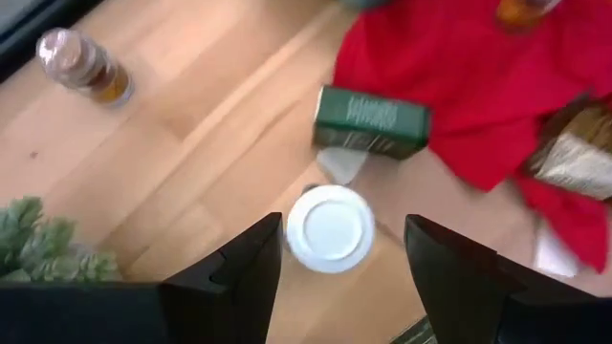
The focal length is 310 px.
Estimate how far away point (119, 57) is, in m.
0.281
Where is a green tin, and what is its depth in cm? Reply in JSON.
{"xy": [371, 121], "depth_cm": 21.9}
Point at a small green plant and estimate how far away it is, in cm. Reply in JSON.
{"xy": [39, 238], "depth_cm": 17.8}
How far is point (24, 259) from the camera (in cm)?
17.4
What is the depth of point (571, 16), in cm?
28.2
